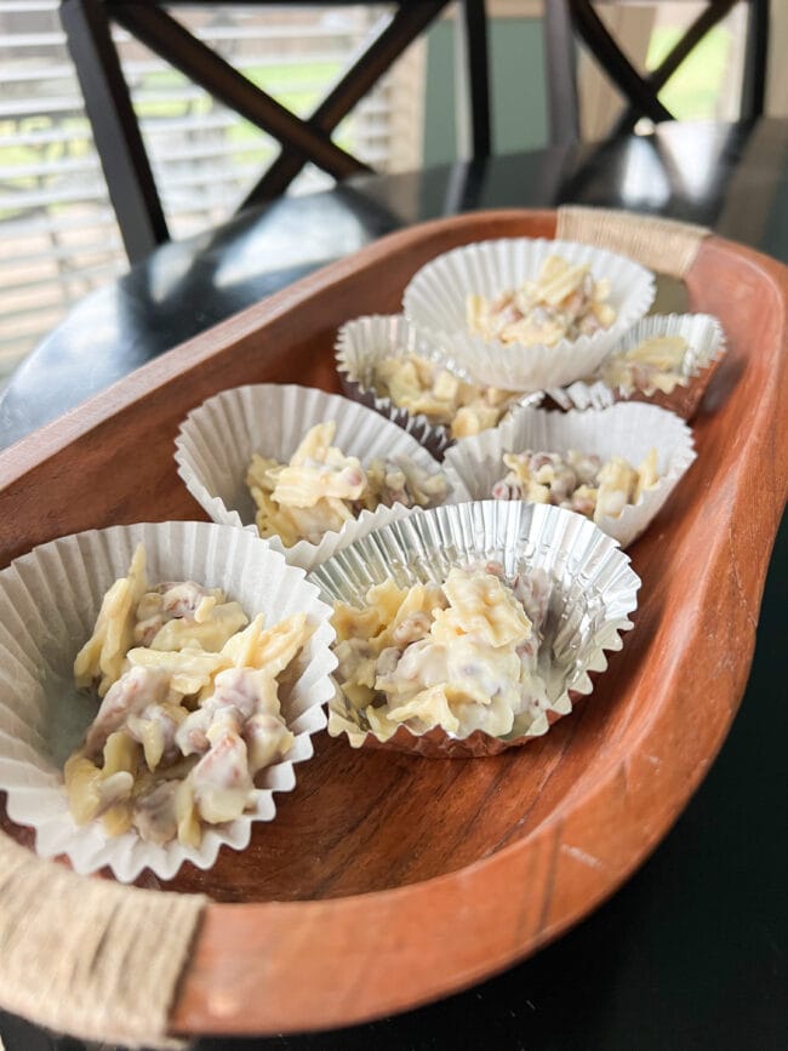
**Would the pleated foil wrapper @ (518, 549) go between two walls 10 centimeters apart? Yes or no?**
yes

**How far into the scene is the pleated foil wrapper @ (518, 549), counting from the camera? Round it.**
12 inches

